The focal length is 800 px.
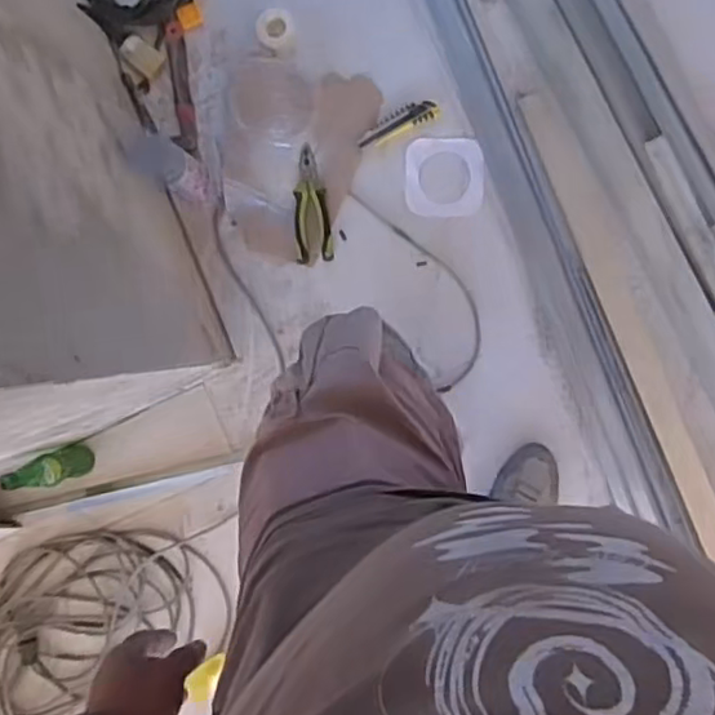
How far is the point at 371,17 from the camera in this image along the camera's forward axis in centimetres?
135.7

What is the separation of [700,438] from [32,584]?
1173 millimetres

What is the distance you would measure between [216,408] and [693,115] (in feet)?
3.054

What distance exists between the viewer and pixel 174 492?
1413 millimetres

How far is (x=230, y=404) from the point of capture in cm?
138.9

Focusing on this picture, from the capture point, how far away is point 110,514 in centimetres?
143.0

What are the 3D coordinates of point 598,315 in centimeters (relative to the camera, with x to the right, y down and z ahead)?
(39.7, -6.9, 131.0)

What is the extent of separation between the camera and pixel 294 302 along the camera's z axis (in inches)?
54.44

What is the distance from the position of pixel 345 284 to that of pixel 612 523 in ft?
3.369

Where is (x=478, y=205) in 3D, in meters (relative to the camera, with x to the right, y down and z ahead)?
(0.203, -0.255, 1.339)

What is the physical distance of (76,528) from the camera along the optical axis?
1.426 metres

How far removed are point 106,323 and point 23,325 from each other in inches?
6.98

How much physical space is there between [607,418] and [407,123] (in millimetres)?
599

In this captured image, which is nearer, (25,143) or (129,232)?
(25,143)

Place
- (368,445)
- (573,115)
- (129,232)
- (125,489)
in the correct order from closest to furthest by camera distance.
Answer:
1. (368,445)
2. (129,232)
3. (573,115)
4. (125,489)

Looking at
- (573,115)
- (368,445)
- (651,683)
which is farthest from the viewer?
(573,115)

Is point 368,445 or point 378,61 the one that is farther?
point 378,61

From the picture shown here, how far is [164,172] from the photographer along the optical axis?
1346mm

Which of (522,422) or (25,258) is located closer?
(25,258)

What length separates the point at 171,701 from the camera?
0.589 meters

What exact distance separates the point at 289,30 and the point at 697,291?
0.811 metres

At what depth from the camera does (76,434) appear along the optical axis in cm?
132.7

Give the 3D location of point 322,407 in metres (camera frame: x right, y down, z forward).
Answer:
(-0.030, 0.041, 0.672)
